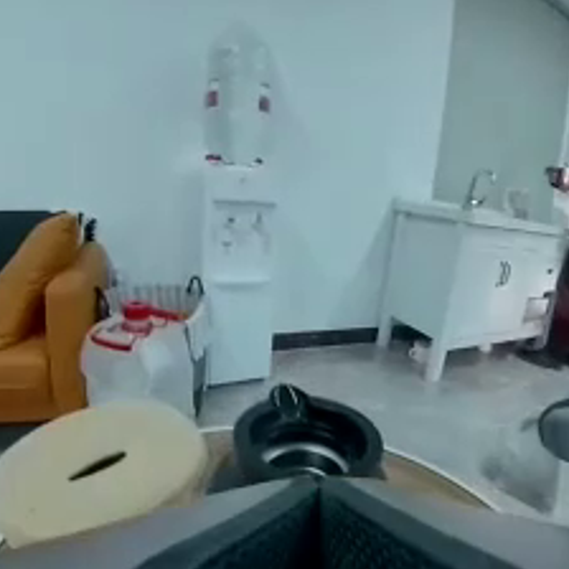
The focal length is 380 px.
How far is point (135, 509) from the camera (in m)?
0.27
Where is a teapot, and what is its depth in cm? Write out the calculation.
Pixel: (306, 433)
Edges: (231, 437), (373, 427)
Span in pixels = sqrt((373 - 231)^2 + (437 - 427)^2) = 142 px
Physical span ≈ 9.4 cm
Depth = focal length * physical span / span in pixels = 380 * 9.4 / 142 = 25.2 cm
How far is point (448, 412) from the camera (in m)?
1.52
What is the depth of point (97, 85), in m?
1.26
